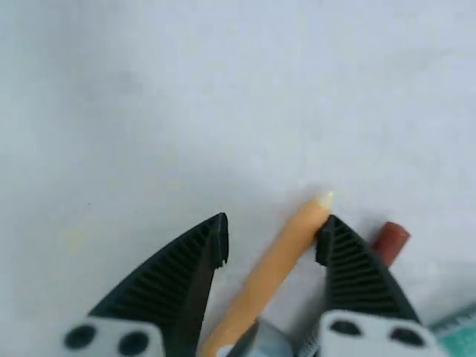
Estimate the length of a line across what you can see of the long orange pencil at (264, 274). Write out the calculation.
Real size: about 1.3 cm
Edge pixels: (254, 267), (280, 285)
Apparent size = sqrt((280 - 254)^2 + (285 - 267)^2) = 32 px
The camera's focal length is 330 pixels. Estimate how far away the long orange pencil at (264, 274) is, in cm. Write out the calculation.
Distance from the camera = focal length * real size / apparent size = 330 * 1.3 / 32 = 13.4 cm
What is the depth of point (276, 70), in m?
0.130
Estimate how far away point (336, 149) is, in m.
0.132
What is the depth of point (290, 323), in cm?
14.4
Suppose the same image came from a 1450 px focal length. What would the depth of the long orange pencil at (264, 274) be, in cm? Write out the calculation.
Distance from the camera = focal length * real size / apparent size = 1450 * 1.3 / 32 = 58.9 cm
